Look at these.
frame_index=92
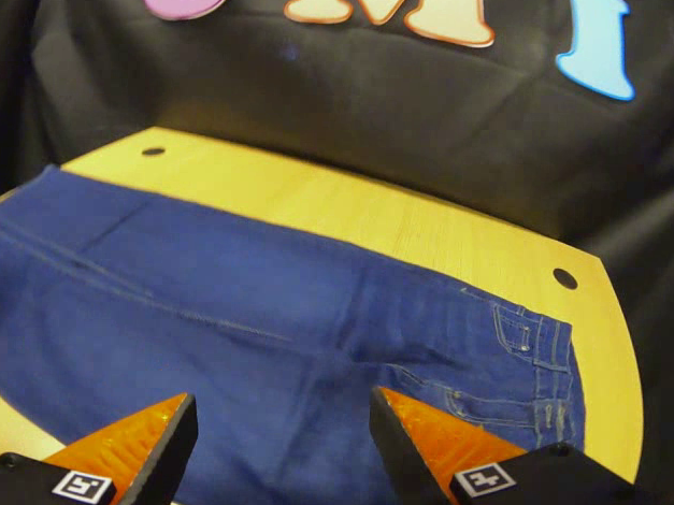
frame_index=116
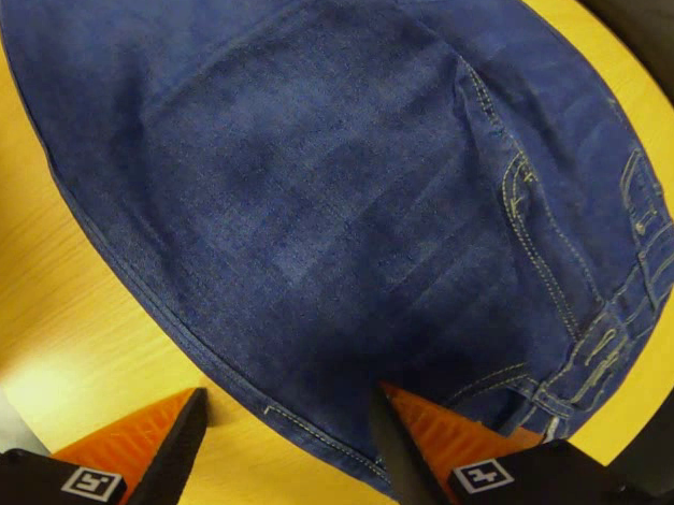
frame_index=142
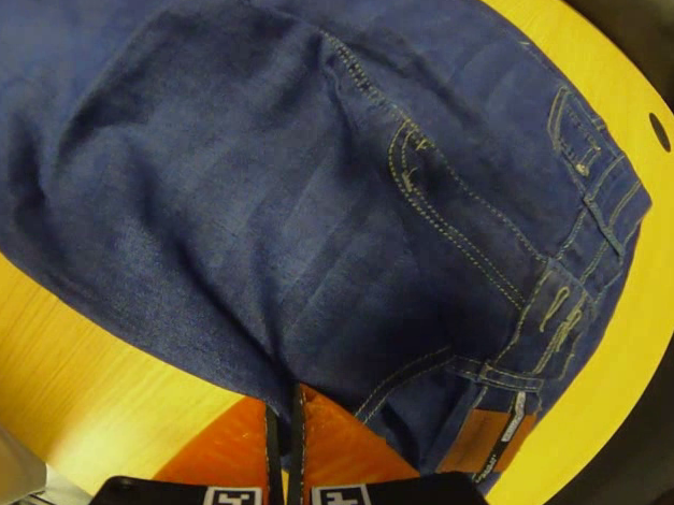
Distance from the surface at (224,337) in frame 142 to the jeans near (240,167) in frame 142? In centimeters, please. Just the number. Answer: 7.9
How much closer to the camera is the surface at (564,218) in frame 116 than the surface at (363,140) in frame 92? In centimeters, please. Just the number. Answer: 43.8
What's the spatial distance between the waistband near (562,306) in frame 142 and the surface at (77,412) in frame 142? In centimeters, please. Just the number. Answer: 25.5
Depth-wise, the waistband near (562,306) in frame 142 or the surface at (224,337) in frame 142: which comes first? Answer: surface at (224,337) in frame 142
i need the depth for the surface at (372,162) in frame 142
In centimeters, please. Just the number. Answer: 14.6
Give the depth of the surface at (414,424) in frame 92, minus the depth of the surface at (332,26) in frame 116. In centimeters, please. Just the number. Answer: -3.0
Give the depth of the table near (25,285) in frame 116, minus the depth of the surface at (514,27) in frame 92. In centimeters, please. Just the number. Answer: -26.7
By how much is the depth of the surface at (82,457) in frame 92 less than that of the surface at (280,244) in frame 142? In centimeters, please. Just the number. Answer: 6.8
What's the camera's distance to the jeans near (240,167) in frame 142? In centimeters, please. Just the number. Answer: 13.5
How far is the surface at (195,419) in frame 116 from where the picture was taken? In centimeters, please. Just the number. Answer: 11.5
